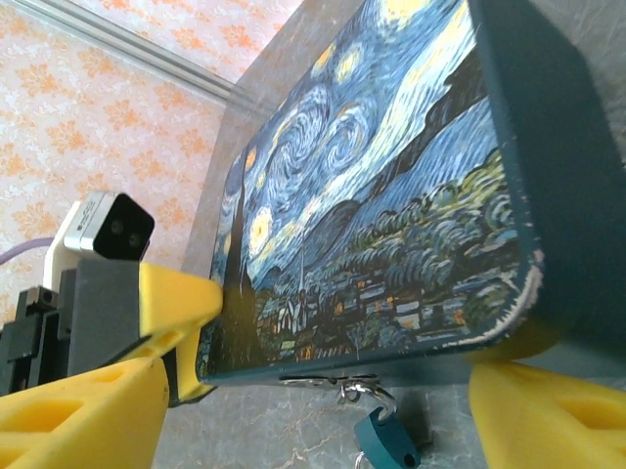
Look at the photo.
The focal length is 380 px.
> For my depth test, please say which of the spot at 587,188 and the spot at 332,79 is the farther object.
The spot at 332,79
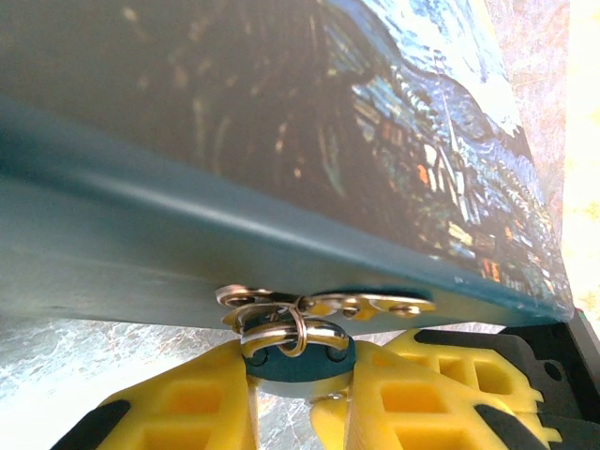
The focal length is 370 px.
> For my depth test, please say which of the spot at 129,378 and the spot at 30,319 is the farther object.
The spot at 129,378
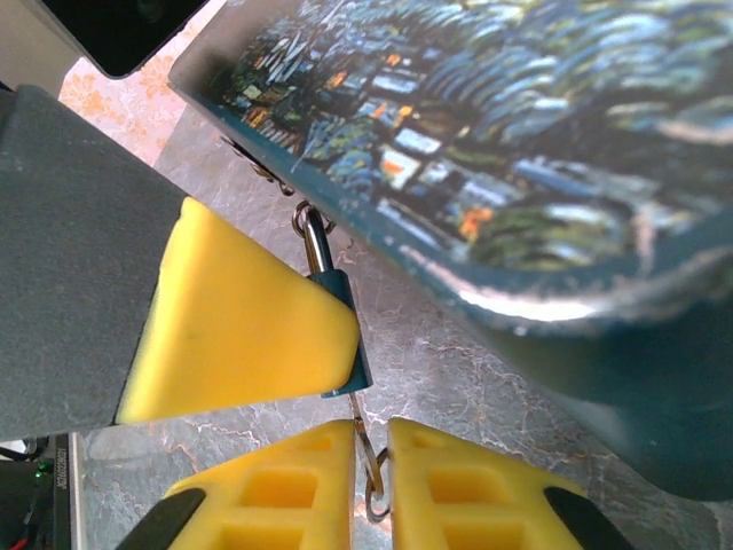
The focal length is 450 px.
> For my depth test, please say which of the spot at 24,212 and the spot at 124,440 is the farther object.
The spot at 124,440
